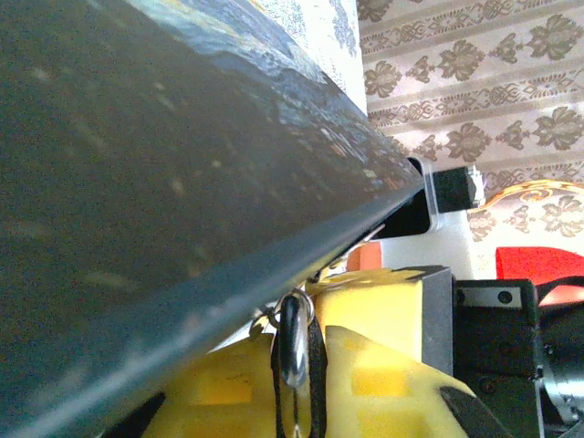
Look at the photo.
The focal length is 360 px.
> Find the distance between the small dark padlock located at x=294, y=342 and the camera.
0.069 m
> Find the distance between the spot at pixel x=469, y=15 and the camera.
0.597 m
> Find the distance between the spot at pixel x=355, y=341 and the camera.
0.082 m
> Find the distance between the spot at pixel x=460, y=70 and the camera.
0.611 m
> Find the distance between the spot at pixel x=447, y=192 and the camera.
0.184 m
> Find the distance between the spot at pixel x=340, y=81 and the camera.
0.503 m
